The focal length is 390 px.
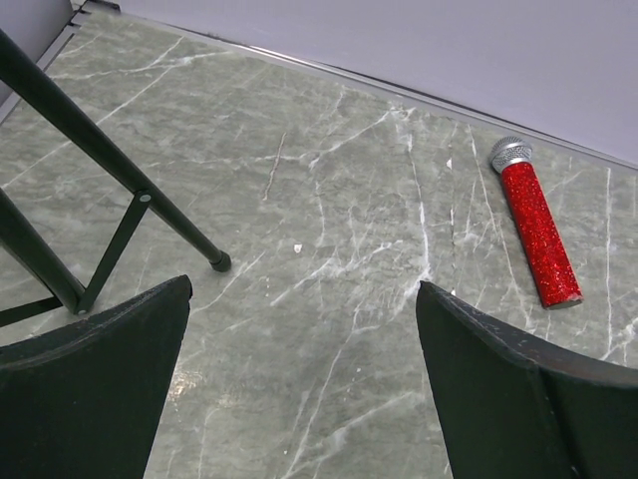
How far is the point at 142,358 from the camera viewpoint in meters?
0.11

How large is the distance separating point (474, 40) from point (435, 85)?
0.08 meters

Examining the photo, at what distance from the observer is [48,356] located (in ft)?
0.25

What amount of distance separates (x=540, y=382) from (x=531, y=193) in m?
0.48

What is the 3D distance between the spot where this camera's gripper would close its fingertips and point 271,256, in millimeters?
253

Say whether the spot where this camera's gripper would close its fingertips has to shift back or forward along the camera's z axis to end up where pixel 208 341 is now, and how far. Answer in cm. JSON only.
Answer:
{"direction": "forward", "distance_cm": 19.6}

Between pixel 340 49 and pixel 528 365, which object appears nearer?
pixel 528 365

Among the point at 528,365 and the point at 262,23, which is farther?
the point at 262,23

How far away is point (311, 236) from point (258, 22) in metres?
0.32

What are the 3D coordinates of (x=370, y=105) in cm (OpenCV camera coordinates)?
(7.3, -19.0, 54.1)

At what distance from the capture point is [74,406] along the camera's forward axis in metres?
0.08

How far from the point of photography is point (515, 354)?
0.259 ft

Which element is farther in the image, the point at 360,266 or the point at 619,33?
the point at 619,33

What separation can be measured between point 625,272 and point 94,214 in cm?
63.6

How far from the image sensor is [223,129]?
0.46 meters

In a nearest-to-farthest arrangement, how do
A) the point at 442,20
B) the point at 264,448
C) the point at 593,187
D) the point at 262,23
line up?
the point at 264,448
the point at 442,20
the point at 262,23
the point at 593,187

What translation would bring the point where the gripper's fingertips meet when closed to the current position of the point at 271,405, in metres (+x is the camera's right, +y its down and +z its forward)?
(-0.034, 0.122, 0.184)

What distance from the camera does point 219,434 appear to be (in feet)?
1.03

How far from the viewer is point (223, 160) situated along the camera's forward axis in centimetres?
44.1

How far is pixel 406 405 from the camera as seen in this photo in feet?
1.18

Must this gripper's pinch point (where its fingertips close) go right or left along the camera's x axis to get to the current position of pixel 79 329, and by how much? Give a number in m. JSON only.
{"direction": "left", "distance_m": 0.052}

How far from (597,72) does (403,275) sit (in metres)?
0.40

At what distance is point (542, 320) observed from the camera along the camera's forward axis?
43.9 centimetres

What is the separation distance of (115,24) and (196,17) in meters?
0.11

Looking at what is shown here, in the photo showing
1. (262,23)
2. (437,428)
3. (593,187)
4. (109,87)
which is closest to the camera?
(437,428)

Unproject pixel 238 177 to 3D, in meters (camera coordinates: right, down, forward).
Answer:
(-0.088, -0.072, 0.434)

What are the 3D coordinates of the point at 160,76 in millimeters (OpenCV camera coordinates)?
(-194, -205, 479)
